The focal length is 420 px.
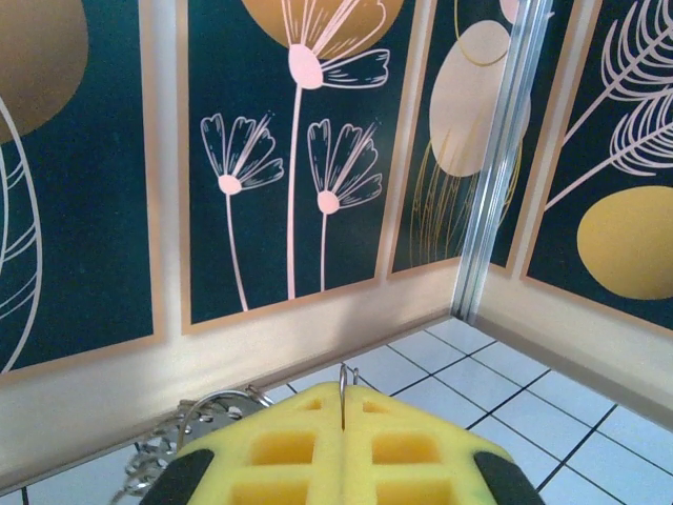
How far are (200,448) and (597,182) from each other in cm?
77.2

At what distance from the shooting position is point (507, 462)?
0.06 meters

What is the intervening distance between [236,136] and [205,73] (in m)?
0.07

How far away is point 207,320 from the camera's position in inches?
19.67

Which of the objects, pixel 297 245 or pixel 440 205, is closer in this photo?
pixel 297 245

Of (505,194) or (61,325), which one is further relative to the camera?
(505,194)

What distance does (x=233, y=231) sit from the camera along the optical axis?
19.10 inches

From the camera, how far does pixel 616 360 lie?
0.69 meters

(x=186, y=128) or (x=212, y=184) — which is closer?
(x=186, y=128)

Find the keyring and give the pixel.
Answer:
(159, 453)

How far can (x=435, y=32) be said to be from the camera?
1.935 ft

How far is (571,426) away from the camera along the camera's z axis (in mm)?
559

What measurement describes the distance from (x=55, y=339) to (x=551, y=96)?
79.3cm

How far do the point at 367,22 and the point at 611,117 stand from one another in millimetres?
422

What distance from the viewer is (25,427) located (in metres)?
0.40

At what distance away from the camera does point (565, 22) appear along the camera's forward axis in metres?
0.67

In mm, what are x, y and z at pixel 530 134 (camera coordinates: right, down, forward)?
(352, -217, 742)

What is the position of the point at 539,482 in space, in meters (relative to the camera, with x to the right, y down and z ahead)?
(0.233, 0.257, 0.466)
